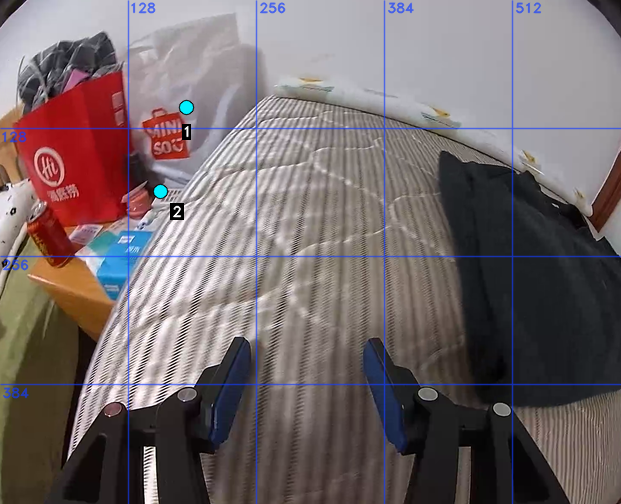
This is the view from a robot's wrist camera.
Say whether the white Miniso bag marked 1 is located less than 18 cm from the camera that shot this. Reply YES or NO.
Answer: NO.
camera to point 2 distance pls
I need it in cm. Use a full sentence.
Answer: Point 2 is at a depth of 39.9 cm.
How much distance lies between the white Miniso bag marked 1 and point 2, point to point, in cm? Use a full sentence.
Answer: The straight-line distance between the white Miniso bag marked 1 and point 2 is 15.6 cm.
